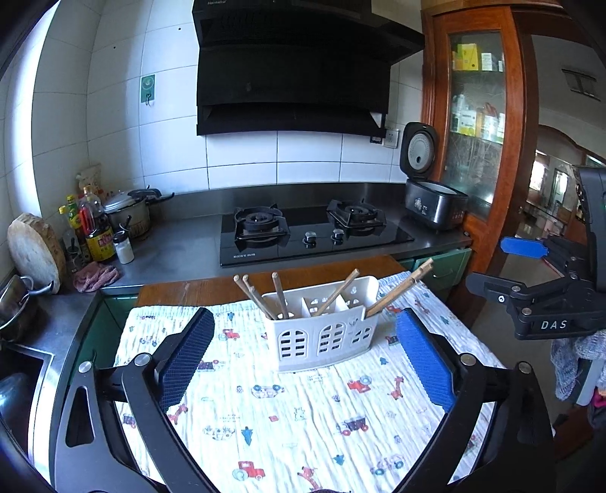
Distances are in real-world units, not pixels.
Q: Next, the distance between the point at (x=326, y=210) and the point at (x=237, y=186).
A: 438 millimeters.
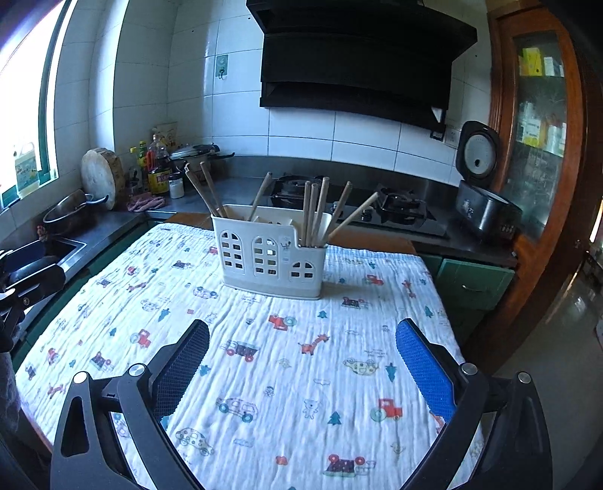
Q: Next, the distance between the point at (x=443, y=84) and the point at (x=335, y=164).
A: 708 millimeters.
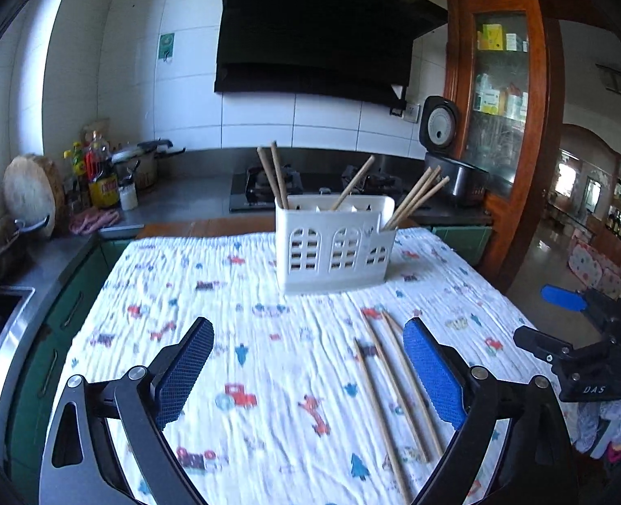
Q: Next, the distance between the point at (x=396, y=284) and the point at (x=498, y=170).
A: 1049 millimeters.
